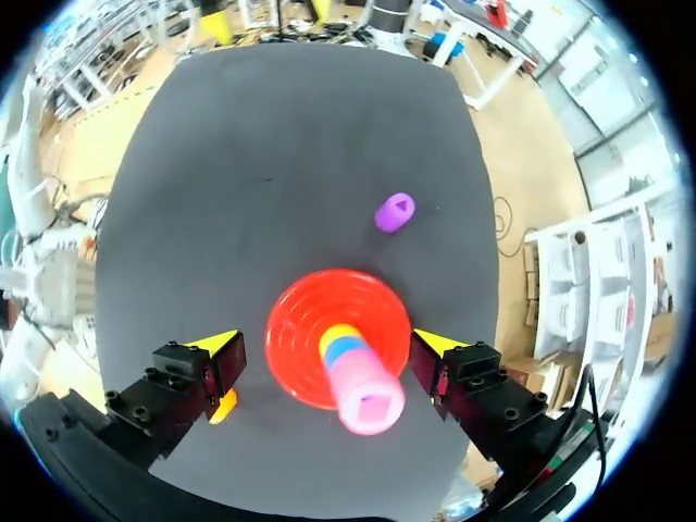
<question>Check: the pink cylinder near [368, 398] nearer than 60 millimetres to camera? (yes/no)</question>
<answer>no</answer>
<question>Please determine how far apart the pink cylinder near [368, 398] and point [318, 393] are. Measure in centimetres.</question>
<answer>Roughly 16 centimetres.</answer>
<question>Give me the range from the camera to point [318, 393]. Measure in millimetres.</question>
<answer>Maybe 233 millimetres.</answer>
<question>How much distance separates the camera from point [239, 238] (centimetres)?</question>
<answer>Close to 27 centimetres.</answer>
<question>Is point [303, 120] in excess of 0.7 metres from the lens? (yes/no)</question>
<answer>no</answer>
